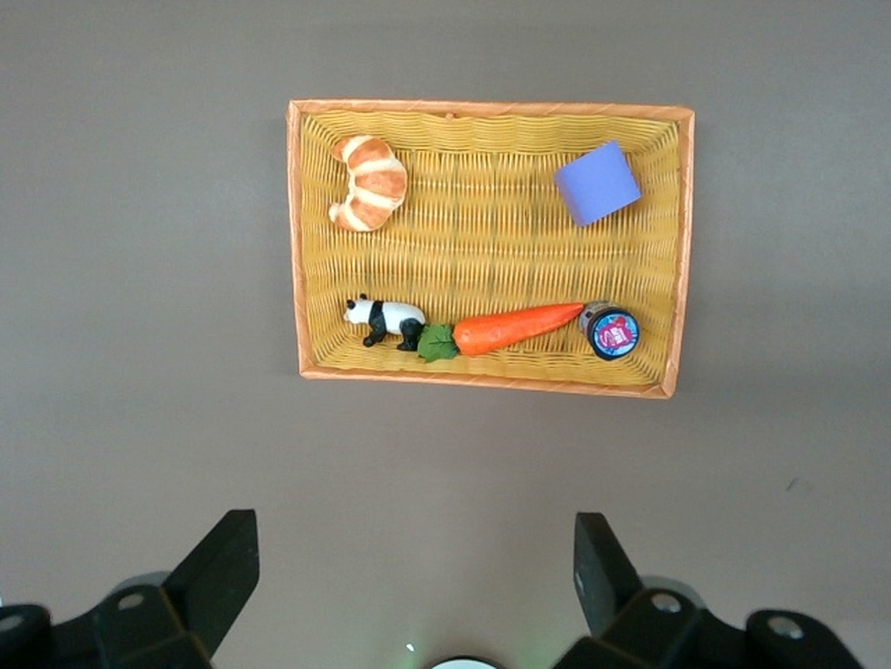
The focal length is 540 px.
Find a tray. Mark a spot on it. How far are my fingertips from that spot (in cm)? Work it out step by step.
Where the fingertips would meet: pixel (416, 544), depth ≈ 16.4 cm
Tray: pixel (300, 251), depth ≈ 56.9 cm
Forward = object depth − fingertip depth = 56.9 − 16.4 = 40.5 cm
Right of the fingertips ≈ -14.8 cm
Down from the fingertips ≈ -15.6 cm
Distance = √(forward² + right² + down²) = √(40.5² + (-14.8)² + (-15.6)²) = 45.9 cm
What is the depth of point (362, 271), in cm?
61.9
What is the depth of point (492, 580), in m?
0.67
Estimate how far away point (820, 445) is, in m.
0.61
